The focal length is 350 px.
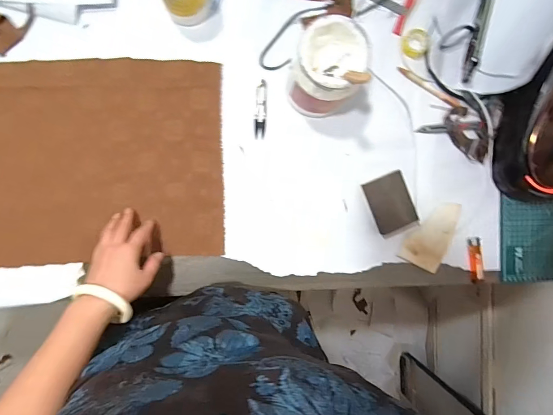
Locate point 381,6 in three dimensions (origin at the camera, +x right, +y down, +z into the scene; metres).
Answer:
(0.200, -0.385, 0.663)

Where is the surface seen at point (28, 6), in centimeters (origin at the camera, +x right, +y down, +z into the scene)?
(-42.5, -34.3, 59.3)

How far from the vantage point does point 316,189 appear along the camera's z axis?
2.114ft

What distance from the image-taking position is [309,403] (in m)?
0.223

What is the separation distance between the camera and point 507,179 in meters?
0.681

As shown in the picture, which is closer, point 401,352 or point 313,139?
point 313,139

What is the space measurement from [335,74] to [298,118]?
0.130 m

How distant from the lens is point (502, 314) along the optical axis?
43.24 inches

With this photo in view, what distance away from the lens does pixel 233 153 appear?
631 millimetres

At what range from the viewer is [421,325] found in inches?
58.43

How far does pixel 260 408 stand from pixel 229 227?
1.414ft

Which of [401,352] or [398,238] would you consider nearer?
[398,238]

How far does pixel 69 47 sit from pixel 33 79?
8.4cm

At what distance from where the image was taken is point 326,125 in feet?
2.108

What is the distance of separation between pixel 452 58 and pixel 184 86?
517 mm

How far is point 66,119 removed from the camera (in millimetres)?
604

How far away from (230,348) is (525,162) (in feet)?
2.064

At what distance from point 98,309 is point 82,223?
0.769 feet

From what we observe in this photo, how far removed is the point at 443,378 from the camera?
1.403 metres

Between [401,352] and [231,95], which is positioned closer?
[231,95]

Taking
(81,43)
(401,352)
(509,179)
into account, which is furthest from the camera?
(401,352)

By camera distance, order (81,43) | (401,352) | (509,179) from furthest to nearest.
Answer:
(401,352) → (509,179) → (81,43)

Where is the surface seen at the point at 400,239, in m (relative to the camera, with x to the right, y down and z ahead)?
(0.238, 0.061, 0.664)
